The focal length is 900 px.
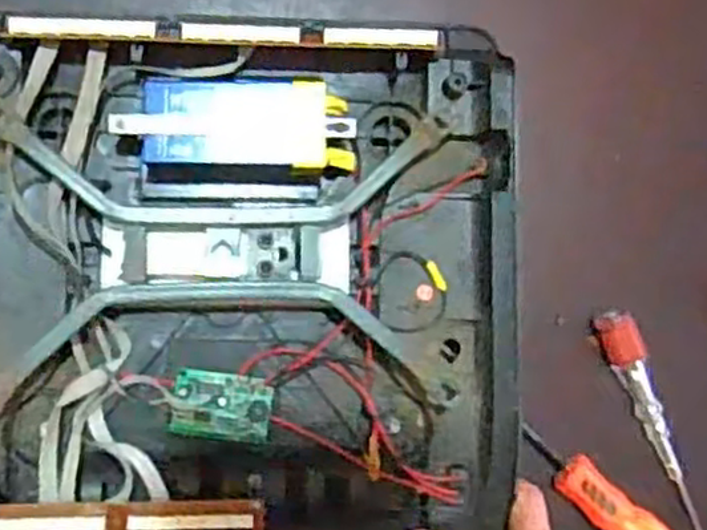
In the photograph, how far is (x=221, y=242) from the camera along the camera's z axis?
0.481 m

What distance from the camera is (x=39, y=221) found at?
495 millimetres

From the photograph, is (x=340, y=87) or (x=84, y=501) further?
(x=340, y=87)

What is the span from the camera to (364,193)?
0.492 m

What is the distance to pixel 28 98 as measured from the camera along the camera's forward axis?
1.602 ft

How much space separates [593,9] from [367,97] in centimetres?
17.5

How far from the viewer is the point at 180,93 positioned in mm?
481

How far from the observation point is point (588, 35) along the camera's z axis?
59.2 centimetres

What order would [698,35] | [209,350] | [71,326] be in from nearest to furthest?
[71,326] → [209,350] → [698,35]

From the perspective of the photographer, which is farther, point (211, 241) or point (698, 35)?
point (698, 35)

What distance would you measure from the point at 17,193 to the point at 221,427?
0.172 metres

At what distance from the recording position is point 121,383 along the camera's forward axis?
49.9 cm

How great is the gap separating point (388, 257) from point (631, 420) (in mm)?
193

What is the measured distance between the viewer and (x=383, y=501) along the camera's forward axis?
1.806 ft

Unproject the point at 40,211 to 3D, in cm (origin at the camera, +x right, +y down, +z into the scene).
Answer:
(-17.5, -3.0, 49.6)

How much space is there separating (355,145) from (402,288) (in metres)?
0.088

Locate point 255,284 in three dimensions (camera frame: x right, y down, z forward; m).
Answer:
(-0.054, 0.010, 0.489)

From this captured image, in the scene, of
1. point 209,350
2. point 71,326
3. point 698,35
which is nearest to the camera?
point 71,326

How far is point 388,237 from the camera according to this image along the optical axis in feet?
1.714

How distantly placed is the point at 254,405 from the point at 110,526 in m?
0.097

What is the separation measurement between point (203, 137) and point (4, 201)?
4.57 inches

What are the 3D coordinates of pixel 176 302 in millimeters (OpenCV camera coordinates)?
(-96, 19, 482)

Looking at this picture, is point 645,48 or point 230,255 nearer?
point 230,255
